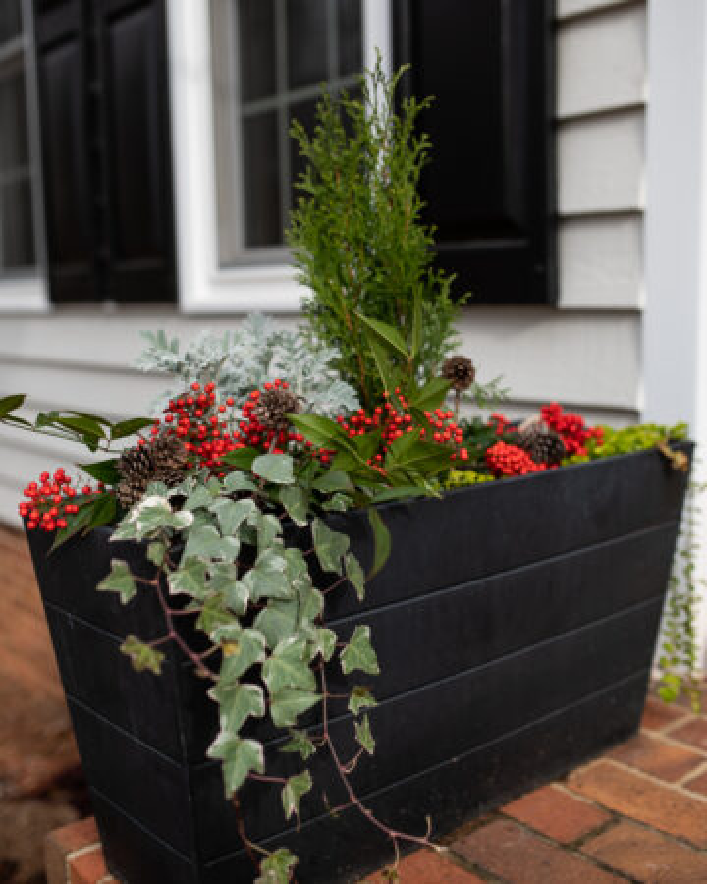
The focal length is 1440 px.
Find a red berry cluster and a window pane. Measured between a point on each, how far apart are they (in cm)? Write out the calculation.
Red berry cluster: at (52, 501), depth ≈ 166.5 cm
Window pane: at (262, 181), depth ≈ 333.8 cm
Difference across the image ≈ 68.4 cm
Depth difference = 333.8 - 166.5 = 167.3 cm
Straight-line distance = sqrt(difference across the image^2 + depth difference^2) = sqrt(68.4^2 + 167.3^2) = 180.7 cm
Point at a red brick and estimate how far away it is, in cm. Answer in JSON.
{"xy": [556, 814], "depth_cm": 193.0}
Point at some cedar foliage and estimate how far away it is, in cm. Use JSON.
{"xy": [368, 228], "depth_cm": 191.2}
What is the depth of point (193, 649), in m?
1.57
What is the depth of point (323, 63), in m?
3.13
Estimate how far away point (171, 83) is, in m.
3.25
